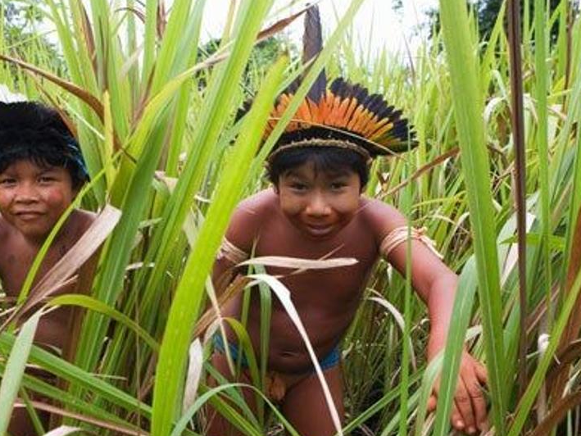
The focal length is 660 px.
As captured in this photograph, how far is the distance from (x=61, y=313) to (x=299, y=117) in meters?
0.39

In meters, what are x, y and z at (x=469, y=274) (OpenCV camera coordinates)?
(0.12, 0.04, 0.46)

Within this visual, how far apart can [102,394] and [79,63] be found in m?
0.39

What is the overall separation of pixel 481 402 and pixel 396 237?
298 millimetres

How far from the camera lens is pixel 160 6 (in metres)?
0.69

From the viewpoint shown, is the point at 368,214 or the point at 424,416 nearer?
the point at 424,416

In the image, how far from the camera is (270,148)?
525 millimetres

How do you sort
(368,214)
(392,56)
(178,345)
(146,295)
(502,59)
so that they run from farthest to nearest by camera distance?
(392,56) → (502,59) → (368,214) → (146,295) → (178,345)

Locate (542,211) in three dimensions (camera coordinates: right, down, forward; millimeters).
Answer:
(164, -4, 445)

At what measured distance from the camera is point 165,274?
592mm

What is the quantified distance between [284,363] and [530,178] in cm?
41

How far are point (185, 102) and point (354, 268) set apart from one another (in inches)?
14.3

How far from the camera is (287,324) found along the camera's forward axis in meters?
0.90

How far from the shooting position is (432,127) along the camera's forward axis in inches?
51.6

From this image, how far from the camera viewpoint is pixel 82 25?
0.63 meters

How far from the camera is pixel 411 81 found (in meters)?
1.54

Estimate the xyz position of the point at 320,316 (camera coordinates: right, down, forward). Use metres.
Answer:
(0.04, 0.13, 0.88)

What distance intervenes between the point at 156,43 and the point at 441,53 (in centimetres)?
101

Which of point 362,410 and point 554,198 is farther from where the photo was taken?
point 362,410

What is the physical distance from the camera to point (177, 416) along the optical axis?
0.49 metres

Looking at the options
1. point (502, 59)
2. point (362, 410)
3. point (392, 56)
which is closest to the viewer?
point (362, 410)

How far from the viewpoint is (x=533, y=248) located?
0.54 m

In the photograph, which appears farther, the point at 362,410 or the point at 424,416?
the point at 362,410
